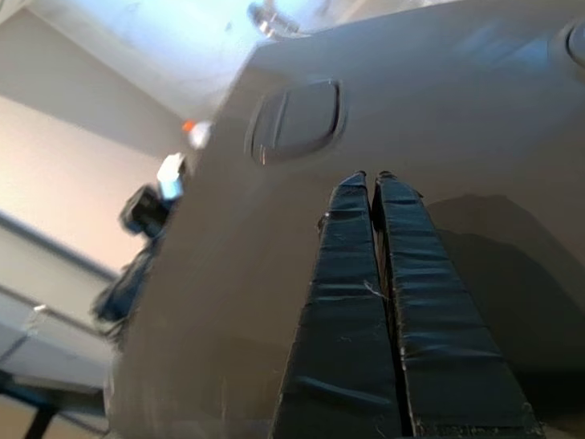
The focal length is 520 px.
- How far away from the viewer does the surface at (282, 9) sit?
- 1.22 metres
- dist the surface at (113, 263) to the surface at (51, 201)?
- 0.18 metres
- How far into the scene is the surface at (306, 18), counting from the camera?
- 1.22 metres
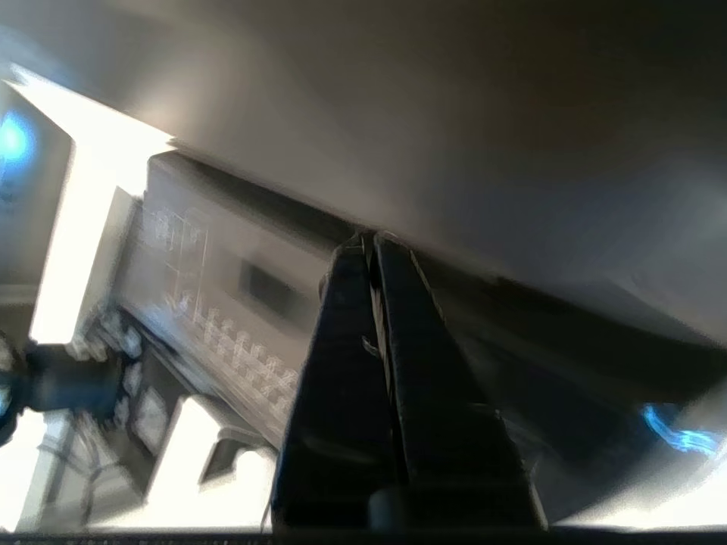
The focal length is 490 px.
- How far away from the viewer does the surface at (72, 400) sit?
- 0.49 metres
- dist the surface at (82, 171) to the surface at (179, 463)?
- 0.44 metres
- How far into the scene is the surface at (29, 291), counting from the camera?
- 1.05 metres
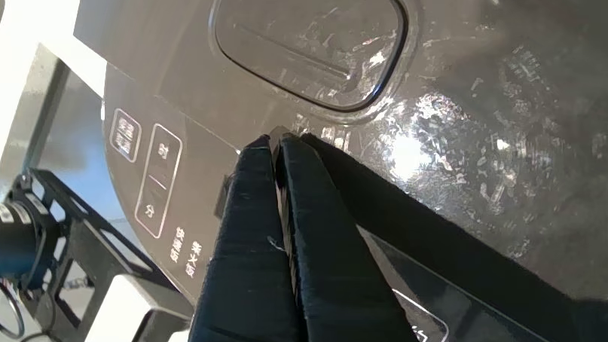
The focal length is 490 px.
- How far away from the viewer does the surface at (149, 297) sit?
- 0.43 metres
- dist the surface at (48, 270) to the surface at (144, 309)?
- 0.16 metres
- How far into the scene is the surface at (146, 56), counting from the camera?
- 0.21 metres
